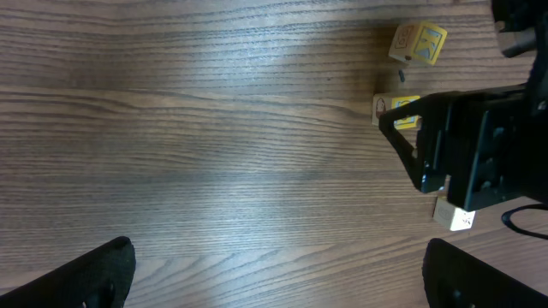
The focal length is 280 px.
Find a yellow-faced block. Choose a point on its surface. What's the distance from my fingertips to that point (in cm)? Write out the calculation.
Where the fingertips would meet: pixel (272, 253), depth ~ 9.5 cm
Yellow-faced block: pixel (419, 38), depth ~ 23.4 cm
Forward = object depth - fingertip depth = 23.4 - 9.5 = 13.9 cm
Right of the fingertips ~ 12.4 cm
Down from the fingertips ~ -13.3 cm
Distance = sqrt(forward**2 + right**2 + down**2) = sqrt(13.9**2 + 12.4**2 + (-13.3)**2) = 22.9 cm
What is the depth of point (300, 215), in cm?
29.7
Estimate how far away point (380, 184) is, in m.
0.311
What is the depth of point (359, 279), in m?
0.351
